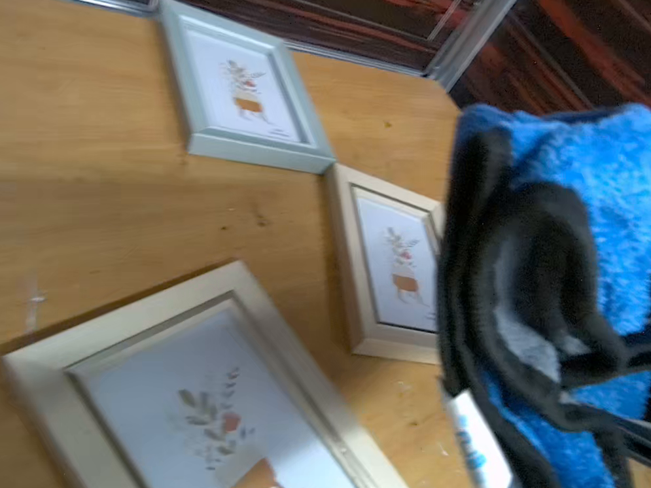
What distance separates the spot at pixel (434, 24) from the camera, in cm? 73.4
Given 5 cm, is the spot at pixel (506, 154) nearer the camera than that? no
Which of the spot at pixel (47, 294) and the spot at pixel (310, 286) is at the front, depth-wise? spot at pixel (47, 294)
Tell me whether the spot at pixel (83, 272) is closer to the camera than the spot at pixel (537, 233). no
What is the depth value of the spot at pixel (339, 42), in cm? 66.8
